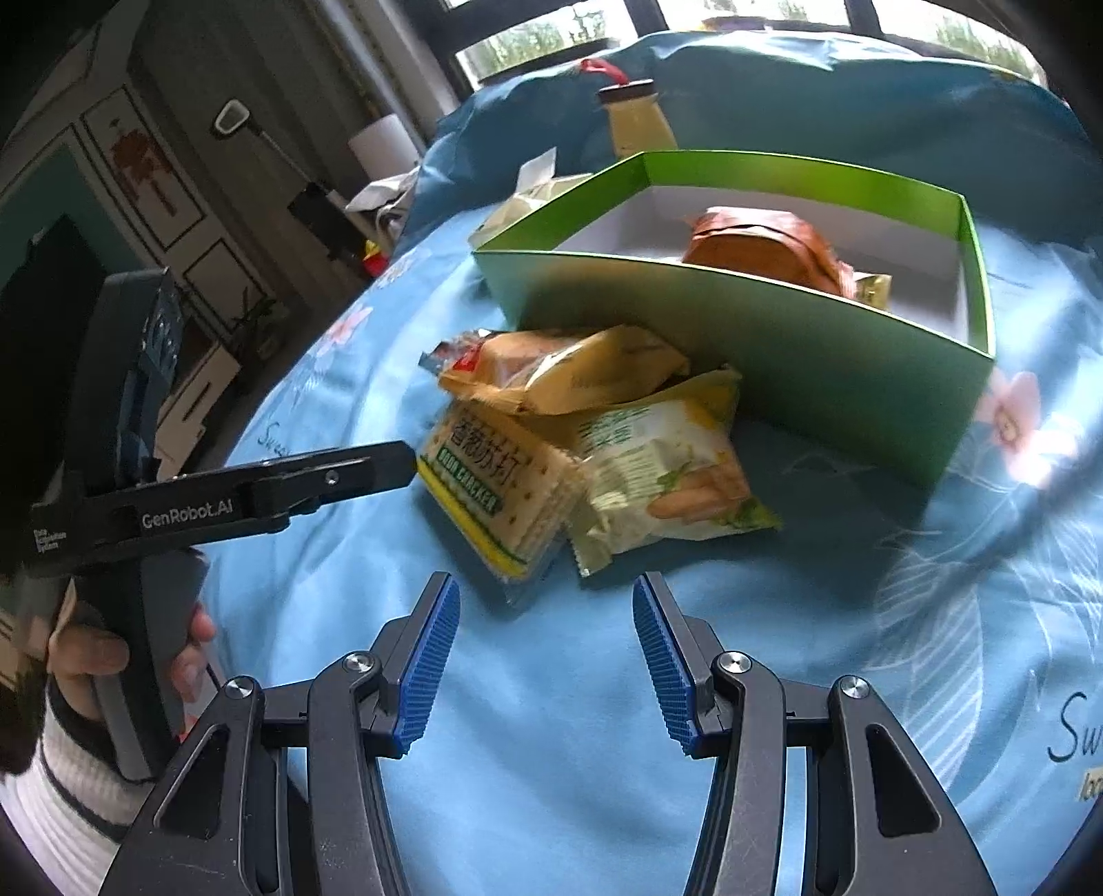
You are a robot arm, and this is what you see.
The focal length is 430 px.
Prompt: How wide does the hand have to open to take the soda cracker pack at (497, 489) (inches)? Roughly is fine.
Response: Approx. 2 in

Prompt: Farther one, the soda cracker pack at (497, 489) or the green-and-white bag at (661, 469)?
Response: The soda cracker pack

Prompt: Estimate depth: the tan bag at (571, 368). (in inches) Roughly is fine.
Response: Approx. 6 in

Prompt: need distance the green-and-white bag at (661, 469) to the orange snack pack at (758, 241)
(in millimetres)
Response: Approx. 103 mm

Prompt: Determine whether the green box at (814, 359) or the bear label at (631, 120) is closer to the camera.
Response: The green box

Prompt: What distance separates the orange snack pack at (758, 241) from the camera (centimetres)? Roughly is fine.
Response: Approx. 14 cm

